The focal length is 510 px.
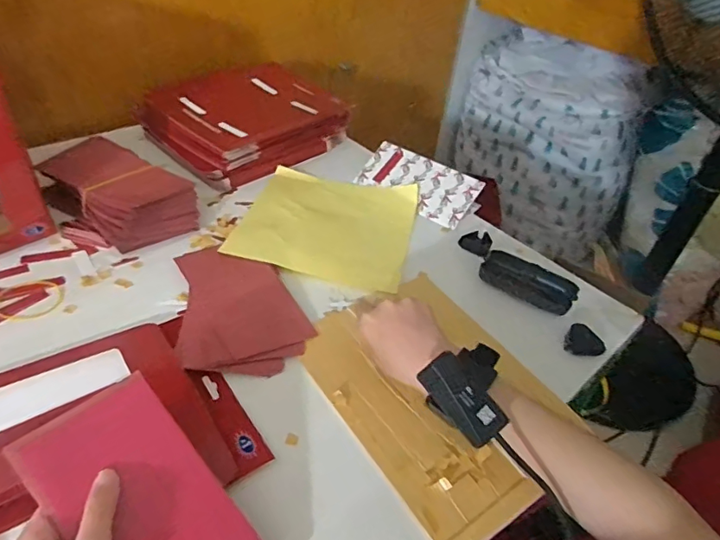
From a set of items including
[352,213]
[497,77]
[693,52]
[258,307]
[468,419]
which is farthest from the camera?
[497,77]

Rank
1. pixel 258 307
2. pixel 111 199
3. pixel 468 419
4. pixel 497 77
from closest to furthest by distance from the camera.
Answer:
pixel 468 419
pixel 258 307
pixel 111 199
pixel 497 77

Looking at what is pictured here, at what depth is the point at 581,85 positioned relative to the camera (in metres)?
1.305

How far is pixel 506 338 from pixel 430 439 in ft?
0.554

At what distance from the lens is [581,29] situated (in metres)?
1.300

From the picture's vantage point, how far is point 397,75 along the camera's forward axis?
1376mm

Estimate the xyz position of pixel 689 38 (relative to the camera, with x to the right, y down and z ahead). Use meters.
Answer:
(0.508, -0.356, 0.792)

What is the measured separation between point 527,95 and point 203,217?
1.039 metres

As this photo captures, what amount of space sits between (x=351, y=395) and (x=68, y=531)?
0.788 feet

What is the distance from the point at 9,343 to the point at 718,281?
150.7 centimetres

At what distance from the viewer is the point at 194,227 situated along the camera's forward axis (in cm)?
64.1

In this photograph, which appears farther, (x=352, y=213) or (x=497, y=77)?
(x=497, y=77)

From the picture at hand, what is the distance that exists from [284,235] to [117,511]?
0.366 m

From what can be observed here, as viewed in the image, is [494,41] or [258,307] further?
[494,41]

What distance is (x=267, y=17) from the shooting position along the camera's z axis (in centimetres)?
94.5

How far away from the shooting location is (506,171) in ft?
4.858

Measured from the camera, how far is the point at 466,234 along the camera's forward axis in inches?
27.01

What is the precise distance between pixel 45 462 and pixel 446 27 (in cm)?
137.6

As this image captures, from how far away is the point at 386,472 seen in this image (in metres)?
0.421

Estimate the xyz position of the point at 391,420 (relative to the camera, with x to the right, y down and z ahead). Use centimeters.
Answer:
(2.9, 13.6, 45.8)

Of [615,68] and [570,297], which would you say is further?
[615,68]

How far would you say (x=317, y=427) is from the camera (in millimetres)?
448

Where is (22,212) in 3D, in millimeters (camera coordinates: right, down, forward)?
(-361, -61, 546)
